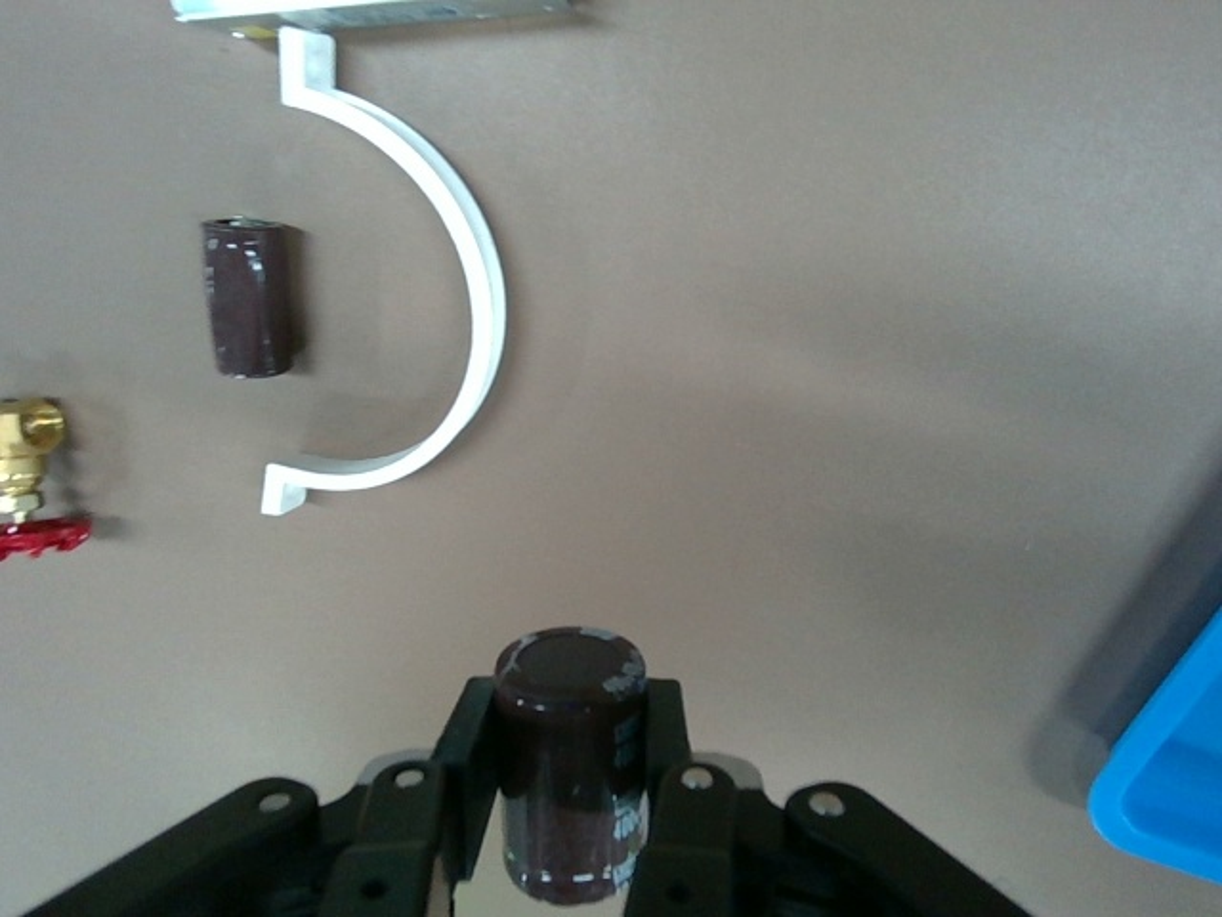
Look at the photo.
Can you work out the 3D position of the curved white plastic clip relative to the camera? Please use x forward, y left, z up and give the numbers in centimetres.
(26.3, 11.1, 14.8)

